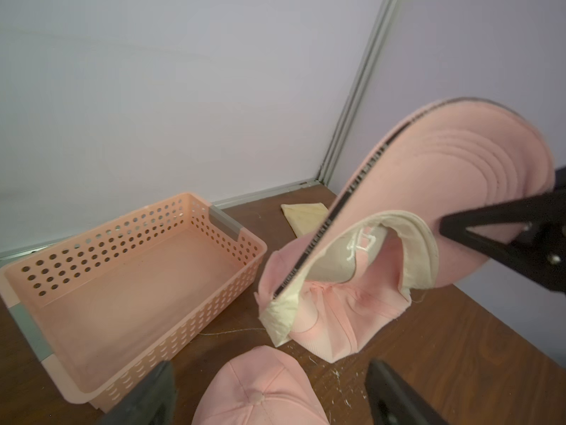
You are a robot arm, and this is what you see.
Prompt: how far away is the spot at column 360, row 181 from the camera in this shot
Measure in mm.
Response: 123 millimetres

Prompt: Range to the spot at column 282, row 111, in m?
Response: 0.584 metres

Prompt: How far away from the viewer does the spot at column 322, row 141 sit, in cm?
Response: 74.3 centimetres

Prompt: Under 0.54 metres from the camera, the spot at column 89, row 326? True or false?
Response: true

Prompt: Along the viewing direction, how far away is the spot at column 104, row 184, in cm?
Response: 40.9 centimetres

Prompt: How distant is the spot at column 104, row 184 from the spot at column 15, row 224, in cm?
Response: 13.8 centimetres

